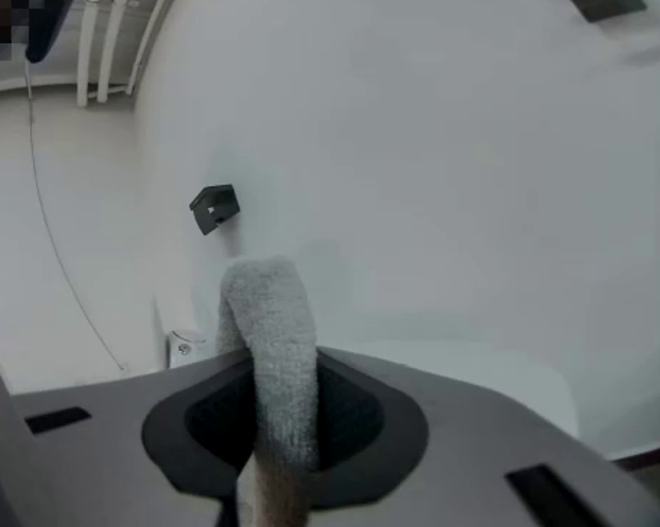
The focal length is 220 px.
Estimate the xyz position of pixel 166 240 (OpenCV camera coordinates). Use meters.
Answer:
(-1.251, -0.156, 1.382)

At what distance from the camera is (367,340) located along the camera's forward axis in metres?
0.628

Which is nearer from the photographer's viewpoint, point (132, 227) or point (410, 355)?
point (410, 355)

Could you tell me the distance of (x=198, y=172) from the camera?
2.865ft

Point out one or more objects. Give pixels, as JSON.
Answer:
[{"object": "cloth", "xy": [275, 357]}]

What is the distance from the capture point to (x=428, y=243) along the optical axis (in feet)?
1.509

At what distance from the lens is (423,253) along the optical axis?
0.472 m

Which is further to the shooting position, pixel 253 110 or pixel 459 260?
pixel 253 110

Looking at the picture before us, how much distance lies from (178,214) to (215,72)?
86.5 cm

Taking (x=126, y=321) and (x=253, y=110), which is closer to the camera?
(x=253, y=110)

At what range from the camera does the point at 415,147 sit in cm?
40.9

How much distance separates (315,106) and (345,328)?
2.070ft

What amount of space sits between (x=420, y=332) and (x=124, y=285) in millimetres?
2003

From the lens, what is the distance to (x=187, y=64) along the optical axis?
0.709m

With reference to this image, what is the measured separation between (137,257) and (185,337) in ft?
3.682

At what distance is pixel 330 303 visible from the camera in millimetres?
663

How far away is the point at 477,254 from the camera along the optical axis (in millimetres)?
414

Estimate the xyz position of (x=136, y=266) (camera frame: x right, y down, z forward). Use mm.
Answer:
(-1606, 68, 1396)
